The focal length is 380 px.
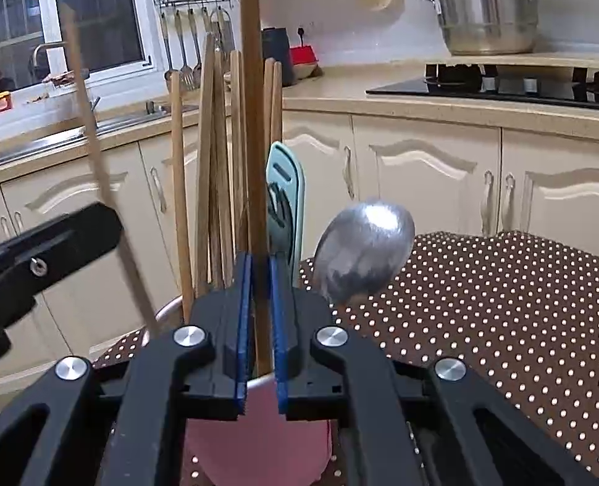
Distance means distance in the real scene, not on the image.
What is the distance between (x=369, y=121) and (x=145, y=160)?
2.026 feet

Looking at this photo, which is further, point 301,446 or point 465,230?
point 465,230

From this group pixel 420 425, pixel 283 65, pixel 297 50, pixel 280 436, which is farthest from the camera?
pixel 297 50

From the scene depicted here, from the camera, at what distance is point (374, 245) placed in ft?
0.428

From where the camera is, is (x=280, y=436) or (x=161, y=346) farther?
(x=280, y=436)

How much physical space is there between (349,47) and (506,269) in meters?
1.417

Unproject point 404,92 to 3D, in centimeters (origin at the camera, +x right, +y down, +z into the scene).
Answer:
(25.4, -34.2, 81.8)

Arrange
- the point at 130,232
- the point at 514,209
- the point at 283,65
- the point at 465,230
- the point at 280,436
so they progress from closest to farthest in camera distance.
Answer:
the point at 280,436 → the point at 514,209 → the point at 465,230 → the point at 130,232 → the point at 283,65

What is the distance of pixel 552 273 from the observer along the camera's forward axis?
306 millimetres

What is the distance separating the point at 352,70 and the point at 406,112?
84.0 centimetres

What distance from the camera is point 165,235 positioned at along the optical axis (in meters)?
1.098

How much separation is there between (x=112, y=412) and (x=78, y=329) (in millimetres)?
1170

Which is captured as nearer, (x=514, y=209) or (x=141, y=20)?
(x=514, y=209)

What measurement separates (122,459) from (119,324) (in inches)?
47.44

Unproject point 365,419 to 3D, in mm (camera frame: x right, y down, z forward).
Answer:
(12, 31, 61)

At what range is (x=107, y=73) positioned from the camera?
1.315 metres

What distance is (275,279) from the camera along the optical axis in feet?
0.343

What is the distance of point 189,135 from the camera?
1055mm

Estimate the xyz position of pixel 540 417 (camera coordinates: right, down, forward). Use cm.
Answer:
(15.3, 11.9, 18.8)

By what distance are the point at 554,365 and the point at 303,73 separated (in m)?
1.589

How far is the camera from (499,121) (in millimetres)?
588

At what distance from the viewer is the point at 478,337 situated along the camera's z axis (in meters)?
0.267

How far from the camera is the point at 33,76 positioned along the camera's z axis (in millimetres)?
1173
